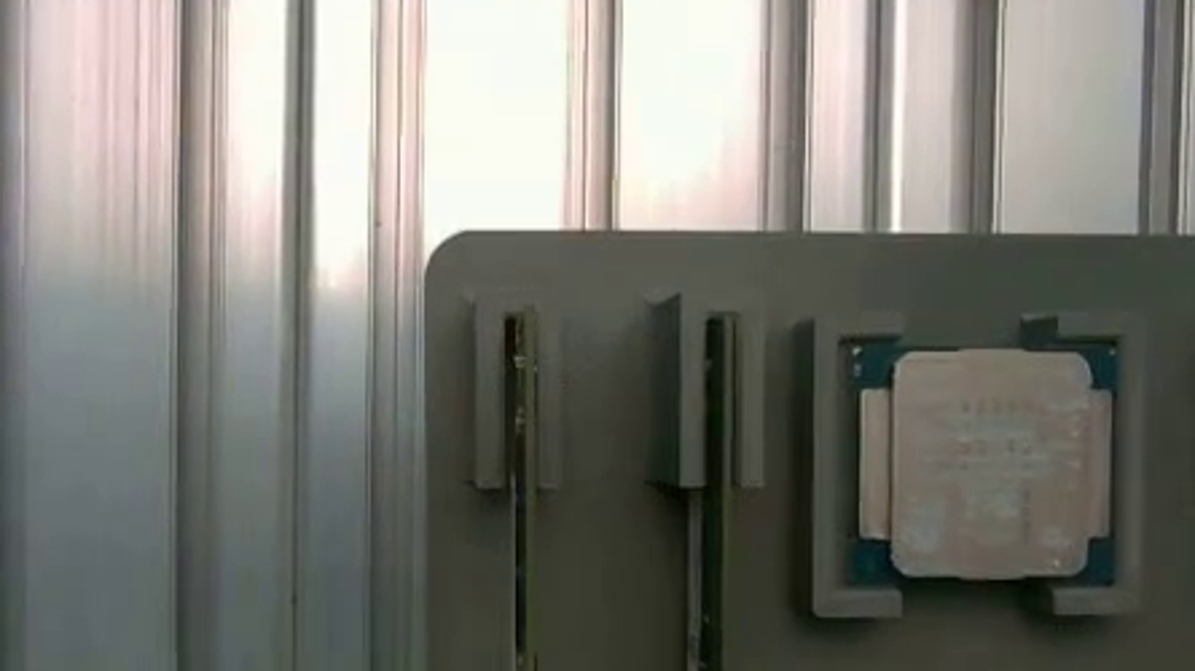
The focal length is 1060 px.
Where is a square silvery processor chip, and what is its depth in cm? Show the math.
Pixel: (1000, 430)
Opposite edges: (998, 350), (998, 578)
Span in the image = 578 − 350 = 228 px
Physical span ≈ 4.3 cm
Distance = focal length × physical span / span in the image = 1060 × 4.3 / 228 = 20.0 cm
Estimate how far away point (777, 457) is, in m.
0.208
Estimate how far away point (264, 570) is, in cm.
21.7
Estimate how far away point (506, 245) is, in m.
0.210
